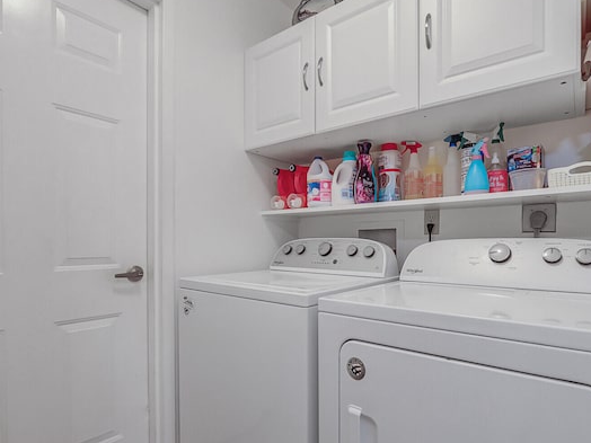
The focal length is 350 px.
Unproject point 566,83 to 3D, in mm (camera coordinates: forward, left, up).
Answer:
(1058, -847, 429)

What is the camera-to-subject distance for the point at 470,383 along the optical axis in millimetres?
756

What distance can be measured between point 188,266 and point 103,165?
0.55m

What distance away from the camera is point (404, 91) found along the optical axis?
1315 millimetres

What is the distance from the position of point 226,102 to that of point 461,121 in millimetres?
1127

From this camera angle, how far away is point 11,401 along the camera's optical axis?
1238 mm

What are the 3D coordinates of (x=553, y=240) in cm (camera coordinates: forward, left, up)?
(116, -89, -7)

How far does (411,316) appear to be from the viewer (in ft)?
2.80

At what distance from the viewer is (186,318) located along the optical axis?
1.47 metres

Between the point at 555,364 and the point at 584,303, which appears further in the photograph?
the point at 584,303

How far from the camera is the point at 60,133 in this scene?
4.46 ft

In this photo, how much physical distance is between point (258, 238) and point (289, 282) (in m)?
0.63

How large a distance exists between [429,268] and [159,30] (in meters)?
1.53

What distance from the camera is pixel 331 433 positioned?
972 mm

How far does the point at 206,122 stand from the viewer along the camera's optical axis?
1742 millimetres

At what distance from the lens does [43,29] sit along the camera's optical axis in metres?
1.33

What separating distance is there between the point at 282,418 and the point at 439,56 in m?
1.31

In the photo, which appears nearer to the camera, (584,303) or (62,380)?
(584,303)

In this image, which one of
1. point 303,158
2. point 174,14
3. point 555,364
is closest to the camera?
point 555,364

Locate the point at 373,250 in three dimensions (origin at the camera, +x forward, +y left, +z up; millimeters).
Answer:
(1564, -354, -132)

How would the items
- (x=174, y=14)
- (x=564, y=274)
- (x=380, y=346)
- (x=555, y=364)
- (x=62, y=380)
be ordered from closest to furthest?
1. (x=555, y=364)
2. (x=380, y=346)
3. (x=564, y=274)
4. (x=62, y=380)
5. (x=174, y=14)

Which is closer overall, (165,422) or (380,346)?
(380,346)

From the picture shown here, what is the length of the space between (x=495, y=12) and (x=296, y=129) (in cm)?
88
